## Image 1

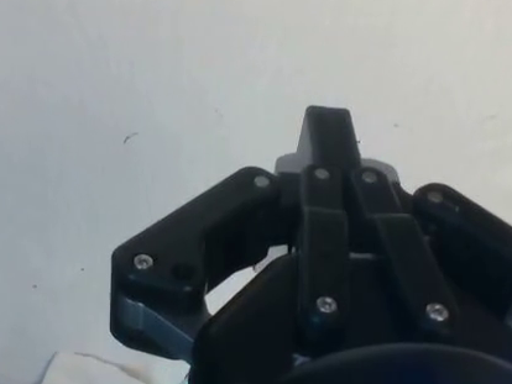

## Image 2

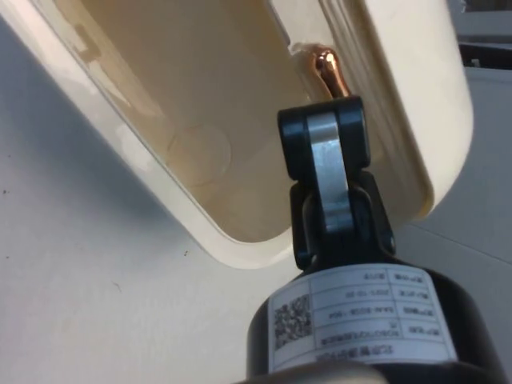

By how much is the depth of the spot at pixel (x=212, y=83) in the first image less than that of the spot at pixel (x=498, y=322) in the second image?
43.8cm
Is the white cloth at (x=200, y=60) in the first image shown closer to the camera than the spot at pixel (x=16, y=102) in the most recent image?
no
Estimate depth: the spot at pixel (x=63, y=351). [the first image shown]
81.1cm
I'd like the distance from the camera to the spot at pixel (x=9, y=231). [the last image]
43.1cm
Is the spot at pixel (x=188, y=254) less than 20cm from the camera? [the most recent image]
no
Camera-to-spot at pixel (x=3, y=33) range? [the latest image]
38.9cm
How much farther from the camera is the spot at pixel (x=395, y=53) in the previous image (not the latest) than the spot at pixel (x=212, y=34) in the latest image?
14.6cm
